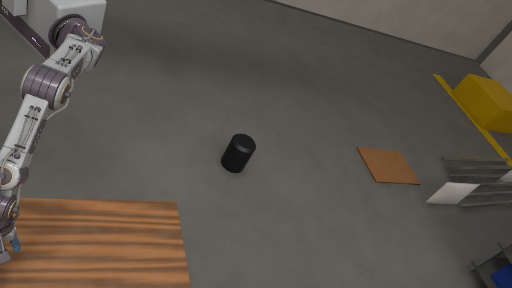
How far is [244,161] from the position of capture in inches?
111.48

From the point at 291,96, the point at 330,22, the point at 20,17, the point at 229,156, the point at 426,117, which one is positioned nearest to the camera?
the point at 20,17

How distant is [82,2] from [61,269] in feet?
2.434

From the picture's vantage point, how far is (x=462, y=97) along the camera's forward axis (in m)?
5.555

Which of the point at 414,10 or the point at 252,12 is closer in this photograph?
the point at 252,12

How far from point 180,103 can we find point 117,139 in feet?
2.169

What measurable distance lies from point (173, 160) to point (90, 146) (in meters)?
0.522

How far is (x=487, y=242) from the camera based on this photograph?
141.78 inches

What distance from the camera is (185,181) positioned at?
2665mm

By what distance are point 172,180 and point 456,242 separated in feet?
7.891

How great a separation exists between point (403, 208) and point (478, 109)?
2707 millimetres

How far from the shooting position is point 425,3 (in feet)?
19.942

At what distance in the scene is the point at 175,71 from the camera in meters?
3.433

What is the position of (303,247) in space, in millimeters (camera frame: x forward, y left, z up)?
(2694, -311, -677)

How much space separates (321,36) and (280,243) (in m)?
3.325

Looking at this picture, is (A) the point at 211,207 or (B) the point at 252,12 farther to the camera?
(B) the point at 252,12

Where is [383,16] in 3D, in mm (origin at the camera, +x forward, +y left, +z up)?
(6053, -1874, 1874)

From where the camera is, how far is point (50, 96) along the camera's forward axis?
0.893m

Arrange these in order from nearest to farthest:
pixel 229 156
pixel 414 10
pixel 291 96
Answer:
pixel 229 156, pixel 291 96, pixel 414 10

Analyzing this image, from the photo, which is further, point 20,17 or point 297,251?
point 297,251

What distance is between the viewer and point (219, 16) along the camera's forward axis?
4.436m

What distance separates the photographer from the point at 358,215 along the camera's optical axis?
3139mm

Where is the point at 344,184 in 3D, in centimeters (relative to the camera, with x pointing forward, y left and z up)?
(332.9, -71.5, -32.7)
